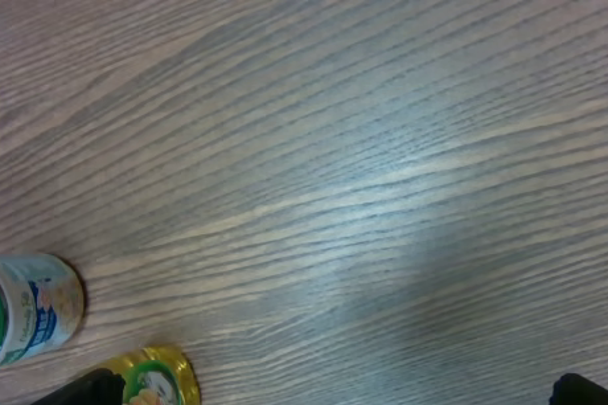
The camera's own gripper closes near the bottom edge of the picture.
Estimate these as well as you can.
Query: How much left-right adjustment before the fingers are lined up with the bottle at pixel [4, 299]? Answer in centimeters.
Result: 18.5 centimeters to the left, more or less.
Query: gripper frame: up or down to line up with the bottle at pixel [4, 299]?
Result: Move down.
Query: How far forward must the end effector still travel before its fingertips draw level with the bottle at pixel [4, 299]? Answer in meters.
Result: 0.121 meters or so.
